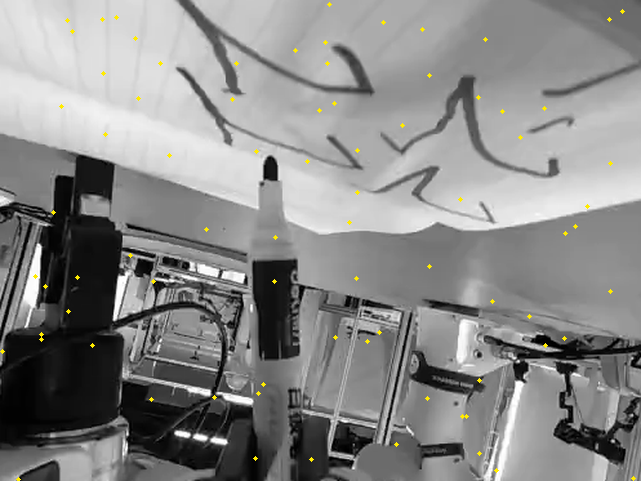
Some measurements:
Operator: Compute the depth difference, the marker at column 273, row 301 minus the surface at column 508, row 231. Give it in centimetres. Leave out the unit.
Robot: -12.8
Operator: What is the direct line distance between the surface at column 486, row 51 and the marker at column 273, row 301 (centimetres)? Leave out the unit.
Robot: 7.6
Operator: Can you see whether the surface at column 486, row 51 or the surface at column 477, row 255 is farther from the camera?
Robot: surface at column 477, row 255
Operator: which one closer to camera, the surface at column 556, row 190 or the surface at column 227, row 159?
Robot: surface at column 556, row 190
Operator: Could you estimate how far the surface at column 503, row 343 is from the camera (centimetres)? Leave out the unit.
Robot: 85.3
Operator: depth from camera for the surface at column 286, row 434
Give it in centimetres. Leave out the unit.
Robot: 13.1
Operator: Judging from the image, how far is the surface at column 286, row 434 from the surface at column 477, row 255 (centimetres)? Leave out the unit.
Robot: 24.7
